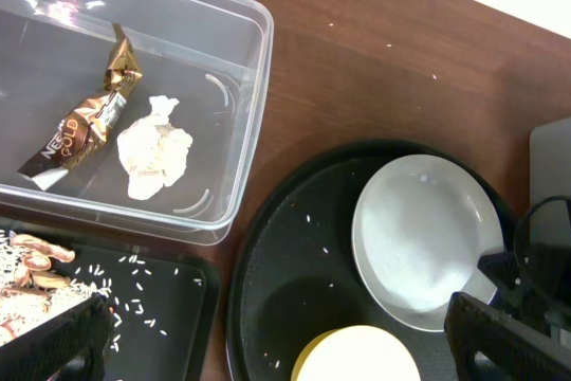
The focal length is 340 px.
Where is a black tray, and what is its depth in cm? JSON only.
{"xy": [298, 294], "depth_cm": 33.9}
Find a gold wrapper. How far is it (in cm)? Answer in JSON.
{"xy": [87, 125], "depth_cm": 29.4}
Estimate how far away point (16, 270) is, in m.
0.282
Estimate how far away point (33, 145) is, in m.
0.305
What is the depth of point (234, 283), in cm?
31.7
